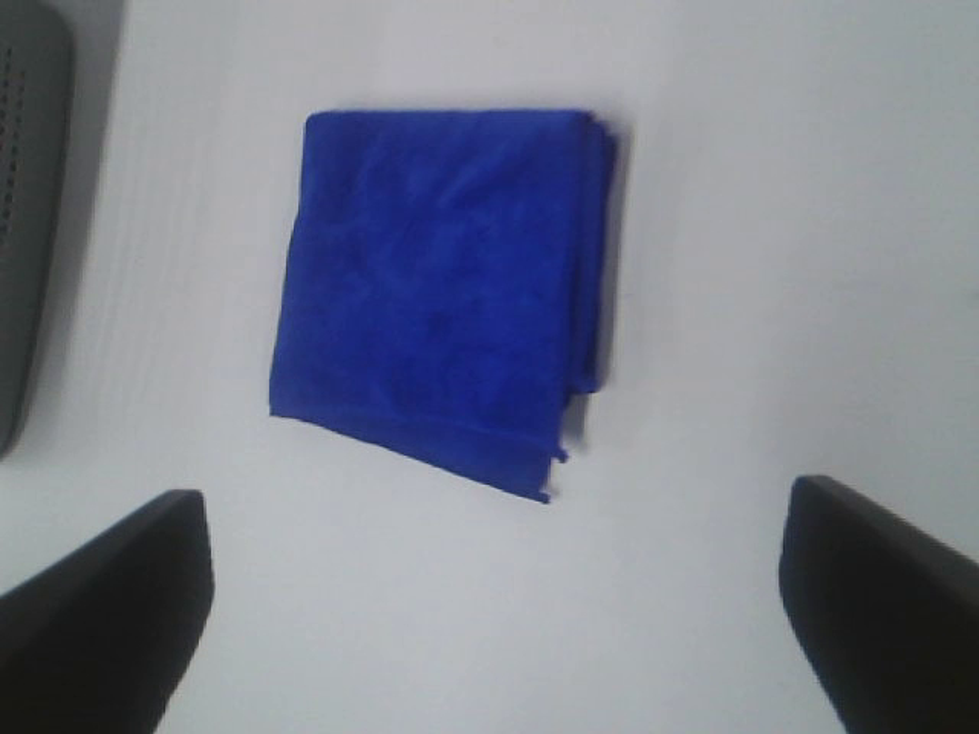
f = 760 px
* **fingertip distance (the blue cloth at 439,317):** 0.25 m.
